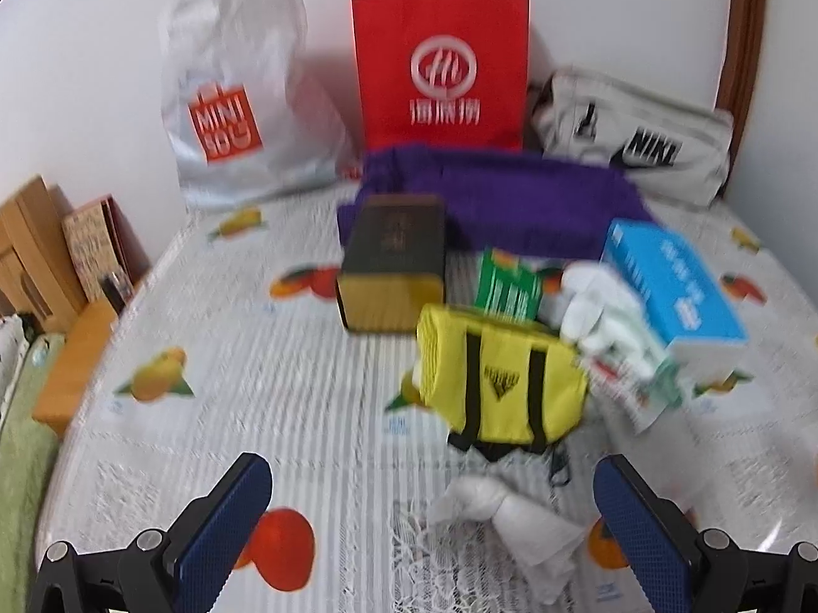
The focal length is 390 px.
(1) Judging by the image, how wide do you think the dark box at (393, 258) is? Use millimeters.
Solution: 75 millimeters
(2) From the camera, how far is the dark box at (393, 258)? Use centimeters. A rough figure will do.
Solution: 27 centimeters
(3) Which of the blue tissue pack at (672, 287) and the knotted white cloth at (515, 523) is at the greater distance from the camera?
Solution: the blue tissue pack
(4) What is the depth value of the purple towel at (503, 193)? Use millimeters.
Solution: 463 millimeters
